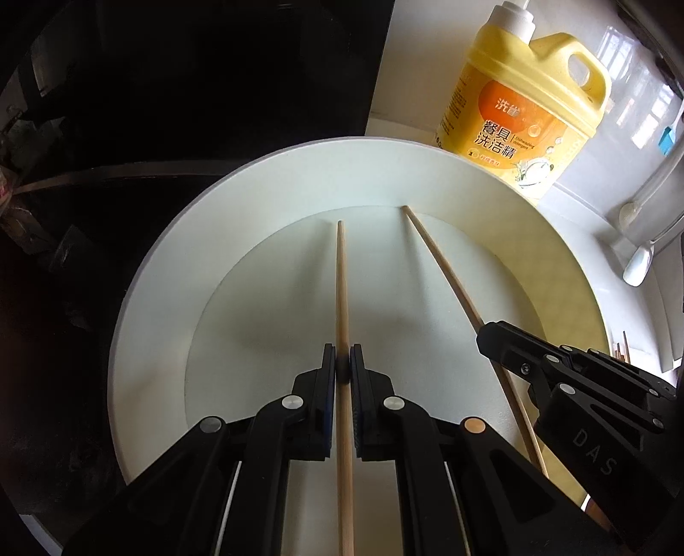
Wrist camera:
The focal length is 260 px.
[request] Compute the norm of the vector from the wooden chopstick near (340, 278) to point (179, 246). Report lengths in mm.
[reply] 92 mm
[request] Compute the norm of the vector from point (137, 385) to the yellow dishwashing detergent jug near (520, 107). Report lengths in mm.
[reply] 288 mm
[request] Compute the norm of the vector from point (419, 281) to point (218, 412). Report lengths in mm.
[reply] 149 mm
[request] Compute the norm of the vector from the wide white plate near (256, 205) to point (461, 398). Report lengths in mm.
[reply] 172 mm
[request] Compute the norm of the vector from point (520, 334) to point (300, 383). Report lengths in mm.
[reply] 105 mm
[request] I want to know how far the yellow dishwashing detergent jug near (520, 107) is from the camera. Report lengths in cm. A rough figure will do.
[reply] 13 cm
